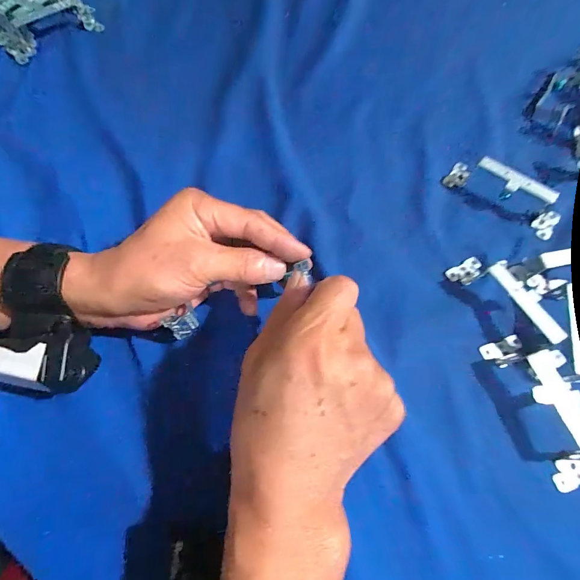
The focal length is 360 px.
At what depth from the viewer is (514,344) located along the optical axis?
0.278 m

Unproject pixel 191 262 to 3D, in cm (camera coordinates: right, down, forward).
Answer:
(-6.0, -1.7, 21.8)

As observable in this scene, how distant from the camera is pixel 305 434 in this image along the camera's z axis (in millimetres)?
165

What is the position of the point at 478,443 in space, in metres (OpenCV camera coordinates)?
(0.137, 0.111, 0.259)

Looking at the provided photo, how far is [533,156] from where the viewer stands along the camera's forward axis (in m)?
0.363

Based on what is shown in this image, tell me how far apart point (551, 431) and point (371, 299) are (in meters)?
0.156

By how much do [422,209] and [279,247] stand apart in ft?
0.559

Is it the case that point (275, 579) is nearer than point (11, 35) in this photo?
Yes

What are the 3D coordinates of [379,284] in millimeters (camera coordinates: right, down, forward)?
(75, -5, 300)

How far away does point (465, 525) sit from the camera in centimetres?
24.0

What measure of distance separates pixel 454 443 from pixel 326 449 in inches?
5.59

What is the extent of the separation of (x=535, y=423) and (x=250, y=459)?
0.710 feet

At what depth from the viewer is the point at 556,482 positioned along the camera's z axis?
24.2 cm

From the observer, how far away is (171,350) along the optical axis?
0.910ft

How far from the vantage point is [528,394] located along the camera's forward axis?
265 mm

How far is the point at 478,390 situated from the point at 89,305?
28.1 cm

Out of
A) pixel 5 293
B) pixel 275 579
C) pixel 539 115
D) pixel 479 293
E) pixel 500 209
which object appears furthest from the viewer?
pixel 539 115

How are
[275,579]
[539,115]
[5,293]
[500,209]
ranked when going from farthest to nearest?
[539,115], [500,209], [5,293], [275,579]

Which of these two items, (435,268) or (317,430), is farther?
(435,268)

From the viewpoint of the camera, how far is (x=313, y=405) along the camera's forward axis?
16.4 centimetres

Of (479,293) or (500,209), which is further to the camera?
(500,209)

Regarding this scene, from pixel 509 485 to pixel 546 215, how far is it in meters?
0.236

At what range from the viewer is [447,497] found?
0.813 ft
